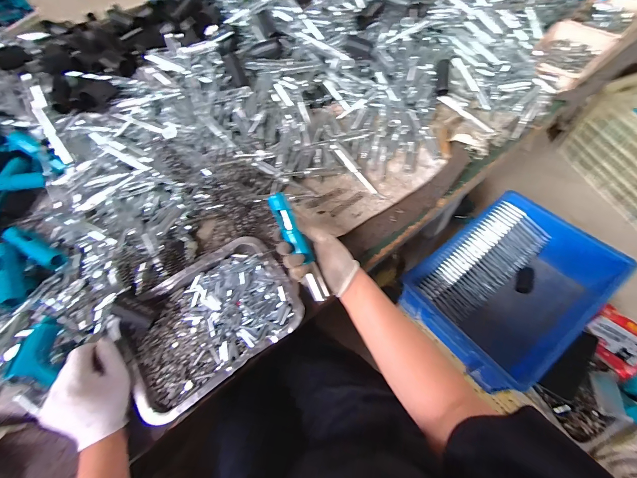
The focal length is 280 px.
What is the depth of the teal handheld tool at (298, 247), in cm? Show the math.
Edge pixels: (274, 193), (323, 301)
Actual size across the line of sight ≈ 18.9 cm
Apparent size = √((323 − 274)² + (301 − 193)²) = 119 px
Depth = focal length × actual size / apparent size = 280 × 18.9 / 119 = 44.5 cm
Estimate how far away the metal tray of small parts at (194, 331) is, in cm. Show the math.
Edge pixels: (128, 367), (297, 284)
Actual size across the line of sight ≈ 28.6 cm
Apparent size = √((297 − 128)² + (367 − 284)²) = 188 px
Depth = focal length × actual size / apparent size = 280 × 28.6 / 188 = 42.6 cm
